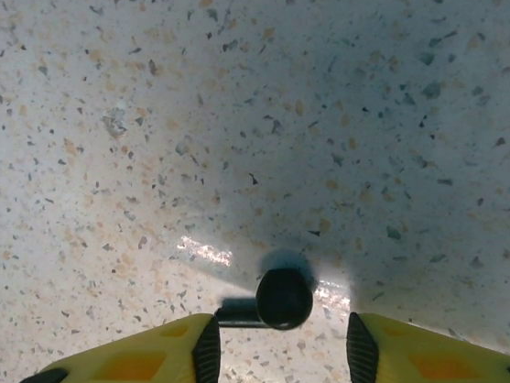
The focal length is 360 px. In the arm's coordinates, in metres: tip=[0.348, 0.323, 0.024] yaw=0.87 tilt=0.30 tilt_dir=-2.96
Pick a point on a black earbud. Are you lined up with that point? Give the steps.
Black earbud: pixel (283, 298)
Spot straight below the gripper: (286, 323)
Error right in the picture ≈ 0.000 m
Error up in the picture ≈ 0.006 m
Picture right, in the arm's axes = (cos(yaw), sin(yaw)) = (cos(0.87), sin(0.87)) = (0.645, 0.764)
Picture up, in the arm's axes = (-sin(yaw), cos(yaw)) = (-0.764, 0.645)
Move = error right * picture right + error up * picture up = 0.000 * (0.645, 0.764) + 0.006 * (-0.764, 0.645) = (-0.005, 0.004) m
Target = tip + move = (0.348, 0.323) + (-0.005, 0.004) = (0.343, 0.327) m
Length of the move = sqrt((-0.005)^2 + 0.004^2) = 0.006 m
Lined up (within 0.02 m)? 0.006 < 0.02, so yes
